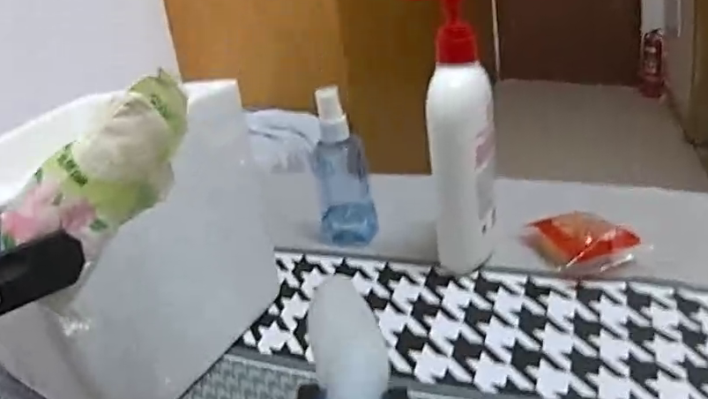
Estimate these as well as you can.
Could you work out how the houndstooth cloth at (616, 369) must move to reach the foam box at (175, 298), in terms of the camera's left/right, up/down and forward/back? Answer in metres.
left by 0.253 meters, up by 0.041 meters and forward by 0.013 meters
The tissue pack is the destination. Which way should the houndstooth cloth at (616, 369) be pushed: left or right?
left
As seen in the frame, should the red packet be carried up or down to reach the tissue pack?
up
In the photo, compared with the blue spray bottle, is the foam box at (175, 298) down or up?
down
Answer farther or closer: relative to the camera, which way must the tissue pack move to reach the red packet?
farther
